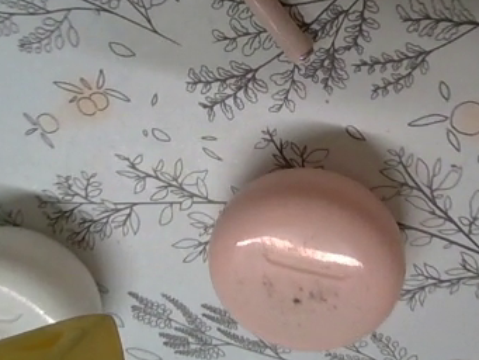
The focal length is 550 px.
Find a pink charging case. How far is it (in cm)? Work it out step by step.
Location: (305, 255)
Endpoints: (210, 259), (403, 259)
Size in pixels = 403 - 210 = 193 px
True size ≈ 4.7 cm
Depth = focal length × true size / size in pixels = 550 × 4.7 / 193 = 13.4 cm
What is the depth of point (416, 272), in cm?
15.0
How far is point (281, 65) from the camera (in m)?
0.133
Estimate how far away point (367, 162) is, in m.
0.140
